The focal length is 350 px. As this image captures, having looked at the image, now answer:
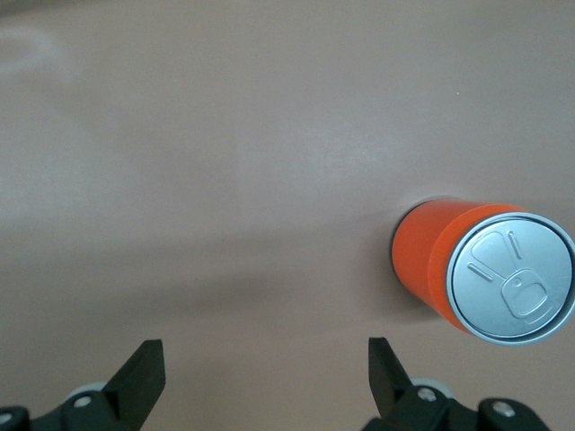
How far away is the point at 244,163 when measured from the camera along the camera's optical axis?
1.964ft

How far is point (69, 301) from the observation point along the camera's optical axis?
2.041 feet

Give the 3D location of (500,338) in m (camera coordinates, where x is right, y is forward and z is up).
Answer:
(0.260, 0.424, -0.149)

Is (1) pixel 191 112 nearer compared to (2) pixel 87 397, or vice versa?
(2) pixel 87 397

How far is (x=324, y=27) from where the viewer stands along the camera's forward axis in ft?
1.893

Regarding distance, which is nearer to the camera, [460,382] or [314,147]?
[314,147]

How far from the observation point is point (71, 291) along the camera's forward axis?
620 mm

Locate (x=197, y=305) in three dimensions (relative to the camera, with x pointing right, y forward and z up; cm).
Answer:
(-16.6, 62.3, -16.0)

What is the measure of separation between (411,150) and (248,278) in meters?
0.362

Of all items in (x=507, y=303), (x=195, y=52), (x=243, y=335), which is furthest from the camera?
(x=243, y=335)

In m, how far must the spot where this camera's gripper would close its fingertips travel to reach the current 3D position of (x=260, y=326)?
0.485

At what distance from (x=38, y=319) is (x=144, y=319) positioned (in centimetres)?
19.3

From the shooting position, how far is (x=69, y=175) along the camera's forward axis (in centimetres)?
60.0

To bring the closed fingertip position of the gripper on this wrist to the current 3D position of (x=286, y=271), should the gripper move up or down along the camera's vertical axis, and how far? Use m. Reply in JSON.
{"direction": "down", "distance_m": 0.037}

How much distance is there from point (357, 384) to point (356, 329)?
0.106 m

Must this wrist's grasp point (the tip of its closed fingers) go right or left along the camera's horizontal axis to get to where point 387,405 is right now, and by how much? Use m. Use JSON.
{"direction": "right", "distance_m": 0.048}

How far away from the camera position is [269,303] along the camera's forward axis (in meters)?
0.623

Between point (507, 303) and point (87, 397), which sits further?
point (507, 303)

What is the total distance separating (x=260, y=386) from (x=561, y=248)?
0.521 m

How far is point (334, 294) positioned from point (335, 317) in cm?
4.3

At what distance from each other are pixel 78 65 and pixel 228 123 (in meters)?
0.272

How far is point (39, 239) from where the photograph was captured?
61.1cm

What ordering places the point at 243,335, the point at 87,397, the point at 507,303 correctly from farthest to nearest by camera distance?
the point at 243,335 > the point at 507,303 > the point at 87,397

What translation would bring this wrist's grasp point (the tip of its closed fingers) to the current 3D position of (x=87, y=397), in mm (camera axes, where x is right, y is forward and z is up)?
(-57, -48, -1)

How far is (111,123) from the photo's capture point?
0.592 m

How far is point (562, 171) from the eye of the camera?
59.7cm

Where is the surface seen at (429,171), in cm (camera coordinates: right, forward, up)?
(24.2, 59.9, 7.9)
